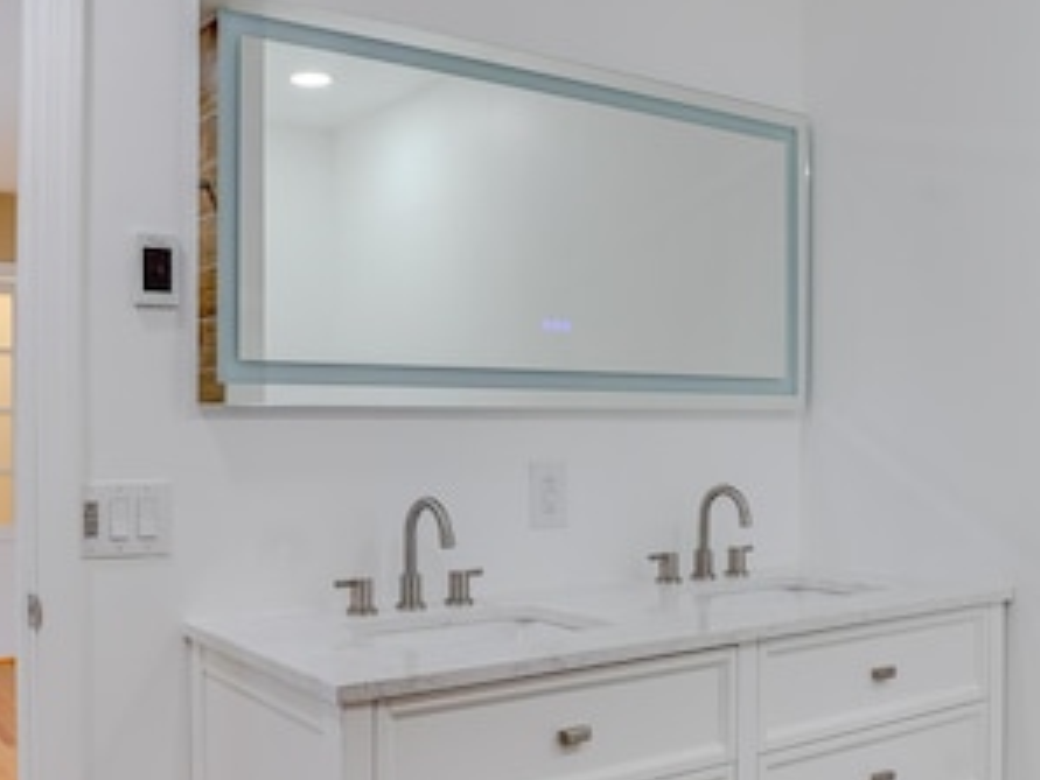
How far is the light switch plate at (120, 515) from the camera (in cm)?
189.1
